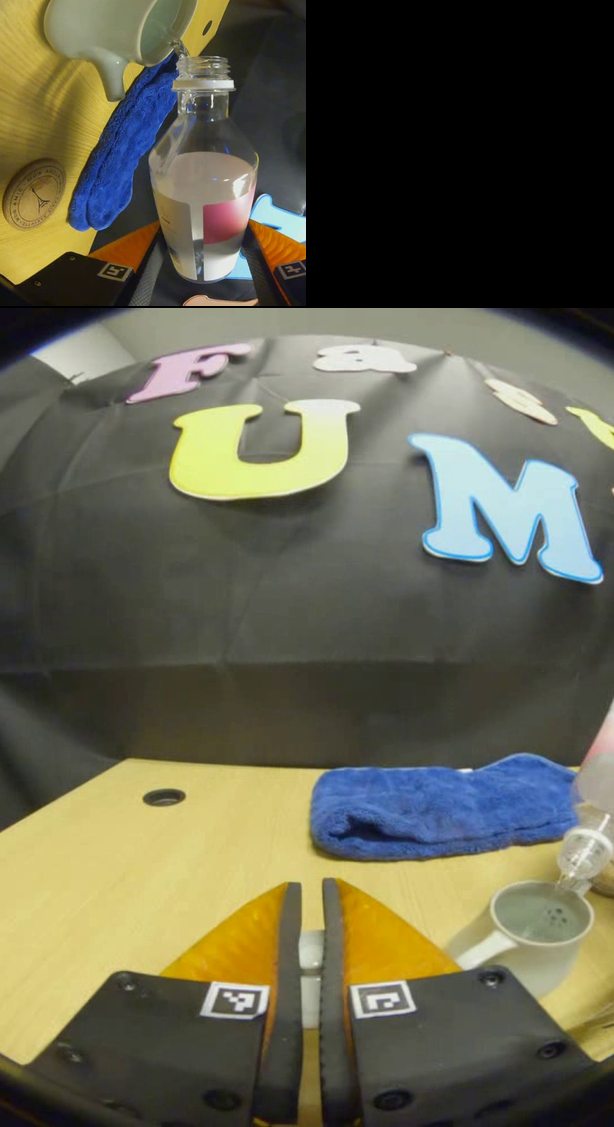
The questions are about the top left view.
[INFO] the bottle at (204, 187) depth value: 0.073 m
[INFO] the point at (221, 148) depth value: 0.076 m
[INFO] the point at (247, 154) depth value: 0.077 m
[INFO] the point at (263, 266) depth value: 0.066 m
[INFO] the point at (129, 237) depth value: 0.114 m
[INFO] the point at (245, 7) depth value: 0.405 m
